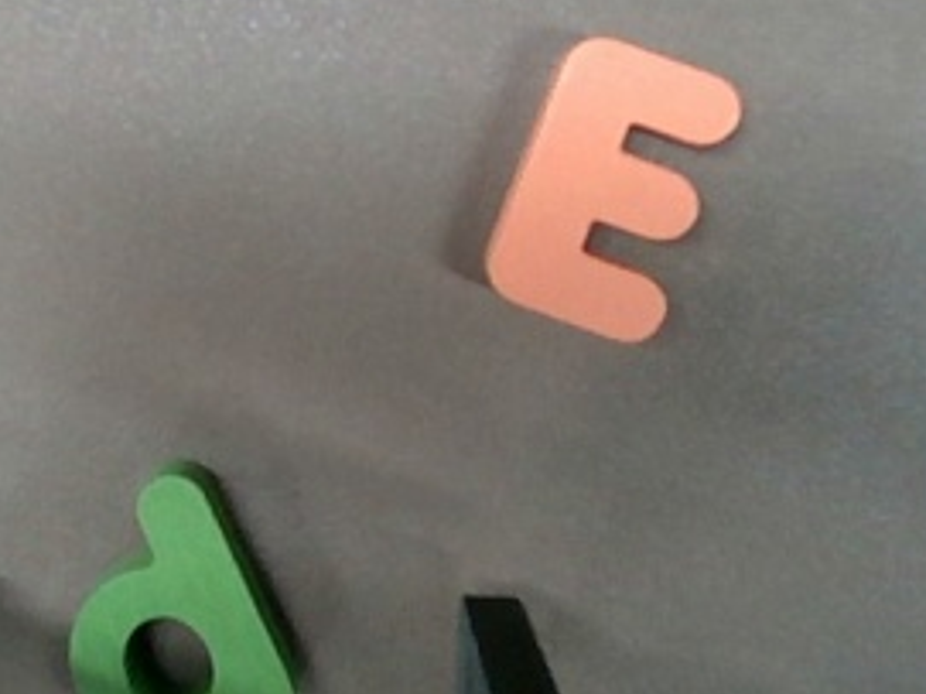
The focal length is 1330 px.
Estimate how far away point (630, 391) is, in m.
0.156
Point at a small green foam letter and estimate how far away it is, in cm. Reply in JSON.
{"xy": [196, 582], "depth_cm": 15.5}
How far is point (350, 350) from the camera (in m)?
0.159
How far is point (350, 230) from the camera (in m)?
0.157
